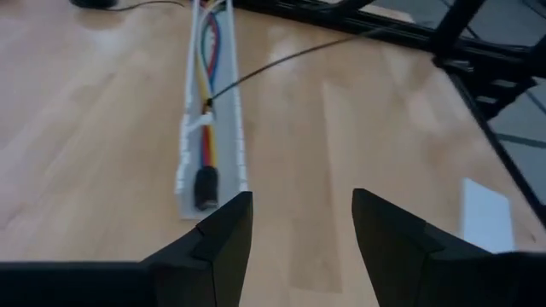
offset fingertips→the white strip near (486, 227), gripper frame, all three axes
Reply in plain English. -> 21.7 centimeters to the right, 11.7 centimeters down and 15.5 centimeters forward to reach the white strip near (486, 227).
